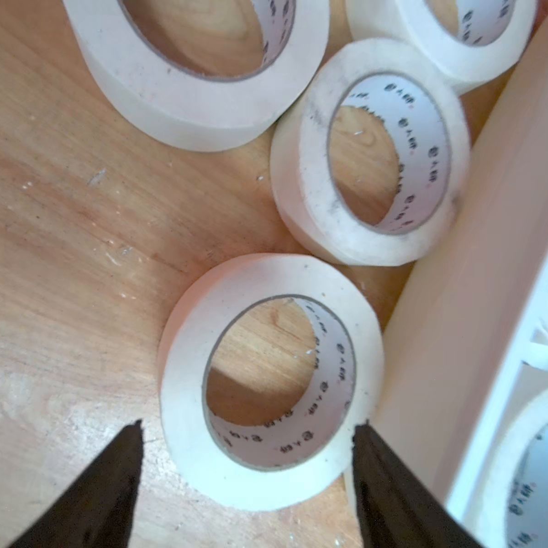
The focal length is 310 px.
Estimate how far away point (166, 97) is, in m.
0.128
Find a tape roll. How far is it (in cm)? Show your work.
Location: (270, 465)
Edges: (264, 254), (280, 507)
Size in the image = sqrt((280 - 264)^2 + (507 - 254)^2) = 254 px
Actual size ≈ 11.7 cm
Distance from the camera = focal length * actual size / size in the image = 310 * 11.7 / 254 = 14.3 cm
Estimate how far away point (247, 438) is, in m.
0.169
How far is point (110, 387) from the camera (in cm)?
15.6
